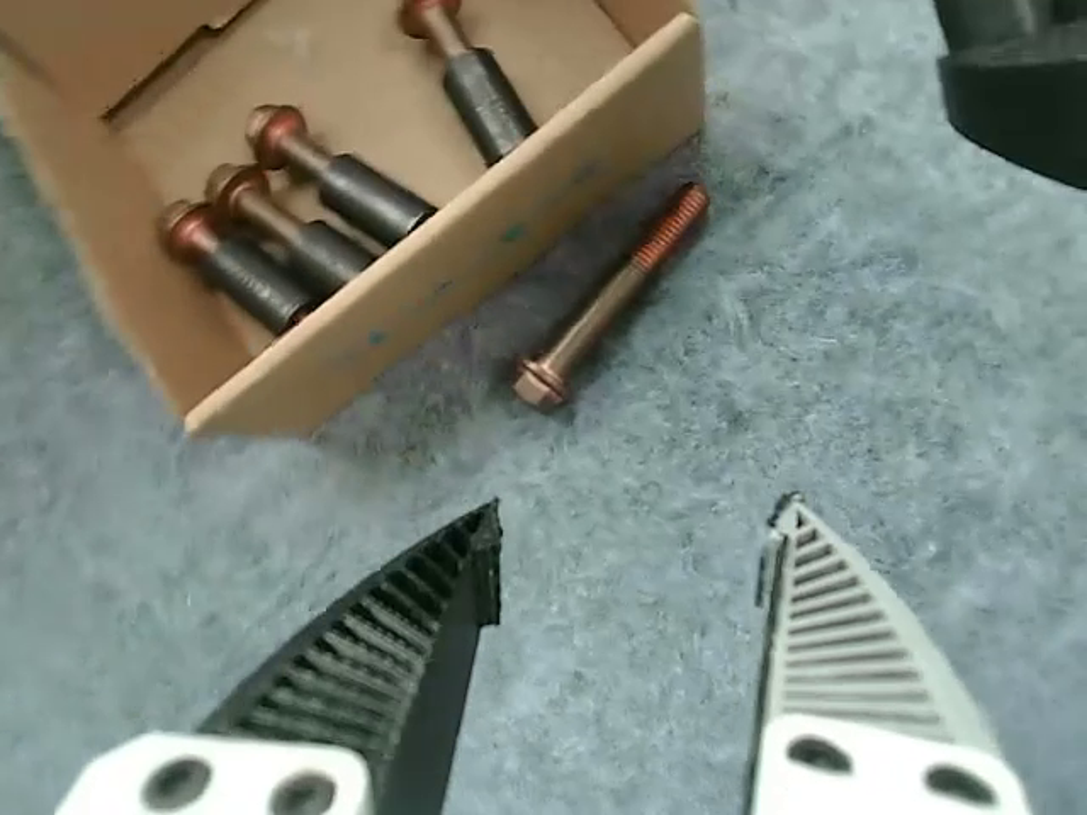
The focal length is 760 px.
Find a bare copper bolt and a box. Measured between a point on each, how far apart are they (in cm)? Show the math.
Bare copper bolt: at (540, 382), depth ~ 20.4 cm
Box: at (129, 94), depth ~ 26.2 cm
Gap across the image ~ 17.3 cm
Depth gap = 26.2 - 20.4 = 5.8 cm
Distance = sqrt(gap across the image**2 + depth gap**2) = sqrt(17.3**2 + 5.8**2) = 18.2 cm
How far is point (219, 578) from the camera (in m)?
0.236
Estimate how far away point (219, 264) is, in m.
0.229
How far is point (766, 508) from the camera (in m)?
0.201
